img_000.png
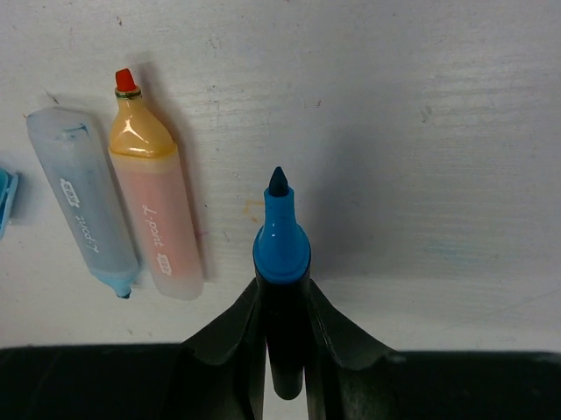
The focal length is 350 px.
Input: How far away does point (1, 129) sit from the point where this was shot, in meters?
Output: 0.135
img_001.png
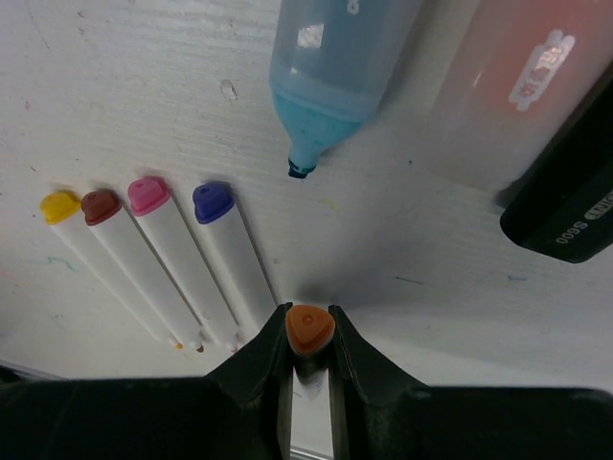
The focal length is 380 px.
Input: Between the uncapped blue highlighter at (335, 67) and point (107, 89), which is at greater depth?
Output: point (107, 89)
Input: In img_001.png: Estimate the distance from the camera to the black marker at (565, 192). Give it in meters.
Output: 0.078
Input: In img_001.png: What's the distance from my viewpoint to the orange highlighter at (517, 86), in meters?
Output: 0.063
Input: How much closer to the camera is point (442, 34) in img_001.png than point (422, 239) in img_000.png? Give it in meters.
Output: 0.057
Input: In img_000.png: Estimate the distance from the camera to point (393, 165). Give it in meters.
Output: 0.113
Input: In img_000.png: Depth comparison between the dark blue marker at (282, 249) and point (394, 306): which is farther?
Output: point (394, 306)
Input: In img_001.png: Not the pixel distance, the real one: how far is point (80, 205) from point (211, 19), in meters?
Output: 0.083
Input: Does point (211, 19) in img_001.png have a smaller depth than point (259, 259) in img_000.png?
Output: yep
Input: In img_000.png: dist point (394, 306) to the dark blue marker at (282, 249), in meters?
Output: 0.084
